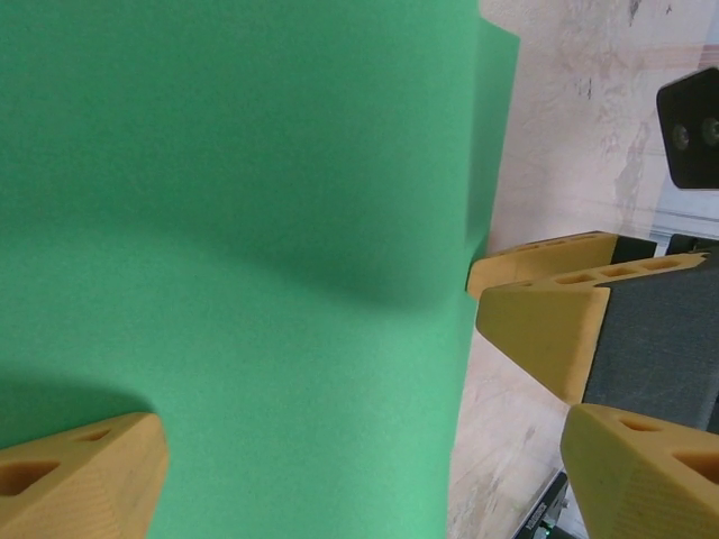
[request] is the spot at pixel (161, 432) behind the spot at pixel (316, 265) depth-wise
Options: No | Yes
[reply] No
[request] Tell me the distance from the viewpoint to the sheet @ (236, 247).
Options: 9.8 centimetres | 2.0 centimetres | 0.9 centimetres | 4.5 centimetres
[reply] 9.8 centimetres
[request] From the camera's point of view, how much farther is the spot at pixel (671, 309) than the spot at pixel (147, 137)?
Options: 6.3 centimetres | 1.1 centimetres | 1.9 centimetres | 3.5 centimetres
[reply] 3.5 centimetres
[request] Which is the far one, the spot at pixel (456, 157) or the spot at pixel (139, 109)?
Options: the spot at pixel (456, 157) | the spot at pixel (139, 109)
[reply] the spot at pixel (456, 157)
